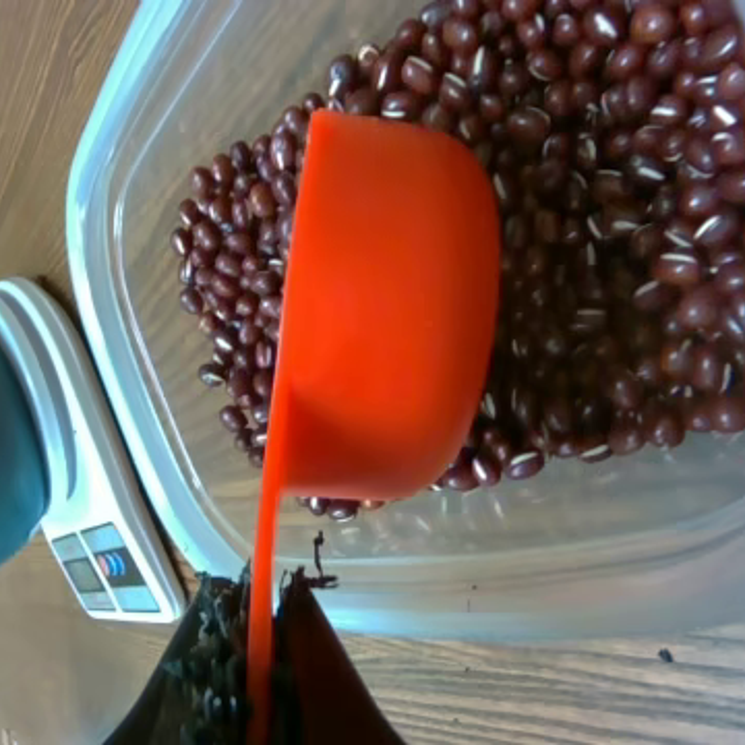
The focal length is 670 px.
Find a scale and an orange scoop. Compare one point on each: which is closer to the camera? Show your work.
Scale: pixel (98, 526), depth ≈ 37.9 cm
Orange scoop: pixel (392, 286), depth ≈ 9.4 cm
Comparison: 9.4 < 37.9
Closer: orange scoop
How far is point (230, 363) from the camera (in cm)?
17.2
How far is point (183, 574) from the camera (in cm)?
35.5
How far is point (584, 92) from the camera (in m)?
0.112
